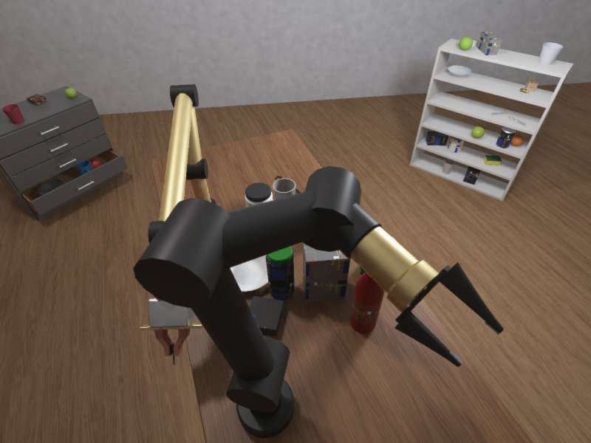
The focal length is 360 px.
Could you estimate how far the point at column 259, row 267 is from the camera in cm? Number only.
96.1
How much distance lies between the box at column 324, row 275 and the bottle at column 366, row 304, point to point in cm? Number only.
11.7
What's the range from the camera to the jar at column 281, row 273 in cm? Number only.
81.3
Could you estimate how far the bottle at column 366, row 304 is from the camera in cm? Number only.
74.6
